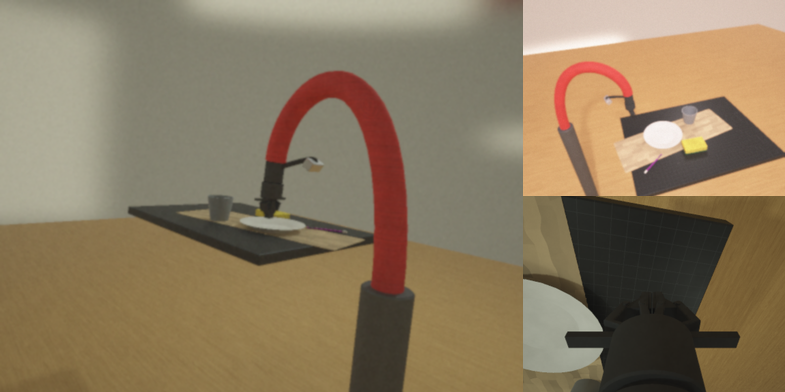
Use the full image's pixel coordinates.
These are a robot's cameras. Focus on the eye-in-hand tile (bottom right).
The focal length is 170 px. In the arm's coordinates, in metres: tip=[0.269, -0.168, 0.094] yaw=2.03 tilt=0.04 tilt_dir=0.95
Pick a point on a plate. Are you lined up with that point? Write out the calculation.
Plate: at (527, 324)
Going straight down, the gripper lands at: (650, 265)
Offset right in the image ~ -0.199 m
Offset up in the image ~ -0.101 m
Image right, in the arm's axes = (cos(yaw), sin(yaw)) = (cos(2.03), sin(2.03)) = (-0.443, 0.896)
Image up, in the arm's axes = (-sin(yaw), cos(yaw)) = (-0.896, -0.443)
Move = offset right * image right + offset up * image up = -0.199 * (-0.443, 0.896) + (-0.101) * (-0.896, -0.443) = (0.179, -0.134) m
Goal = tip + move = (0.269, -0.168) + (0.179, -0.134) = (0.448, -0.302) m
Distance to move = sqrt(0.179**2 + (-0.134)**2) = 0.224 m
Lined up (within 0.02 m)? 0.224 >= 0.02, so no
